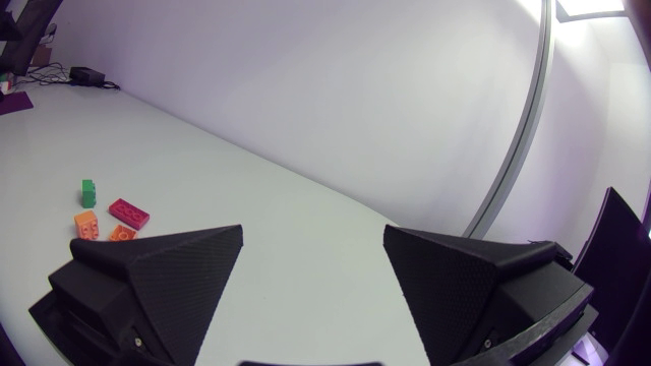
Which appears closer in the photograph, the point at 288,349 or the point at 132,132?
the point at 288,349

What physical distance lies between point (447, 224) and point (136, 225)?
39.11 inches

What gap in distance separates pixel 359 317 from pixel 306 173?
565 millimetres

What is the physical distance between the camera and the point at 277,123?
2.514 feet

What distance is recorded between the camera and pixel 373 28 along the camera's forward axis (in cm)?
65.9

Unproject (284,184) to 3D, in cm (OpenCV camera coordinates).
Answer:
(-9.3, 3.8, 65.4)

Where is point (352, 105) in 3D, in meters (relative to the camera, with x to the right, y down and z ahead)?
(0.117, -0.217, 0.736)

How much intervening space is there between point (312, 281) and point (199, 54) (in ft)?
2.736

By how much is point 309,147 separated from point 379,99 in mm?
289

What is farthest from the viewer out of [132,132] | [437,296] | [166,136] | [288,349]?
[166,136]

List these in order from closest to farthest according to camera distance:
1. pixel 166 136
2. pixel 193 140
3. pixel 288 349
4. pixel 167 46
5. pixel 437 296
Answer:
pixel 437 296 → pixel 288 349 → pixel 166 136 → pixel 193 140 → pixel 167 46

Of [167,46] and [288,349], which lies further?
[167,46]

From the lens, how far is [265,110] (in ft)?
2.479

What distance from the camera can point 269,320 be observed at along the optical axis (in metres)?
0.233

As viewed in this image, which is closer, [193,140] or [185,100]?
[193,140]

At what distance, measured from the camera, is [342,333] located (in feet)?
0.829

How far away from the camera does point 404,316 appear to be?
32.2 cm

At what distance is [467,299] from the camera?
48 mm

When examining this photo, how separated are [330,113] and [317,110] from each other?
41 millimetres

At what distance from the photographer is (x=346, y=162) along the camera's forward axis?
2.588 ft

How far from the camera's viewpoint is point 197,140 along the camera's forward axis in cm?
66.2

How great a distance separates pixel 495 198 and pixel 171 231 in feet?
2.631

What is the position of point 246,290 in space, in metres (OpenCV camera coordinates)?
(-0.091, 0.155, 0.263)
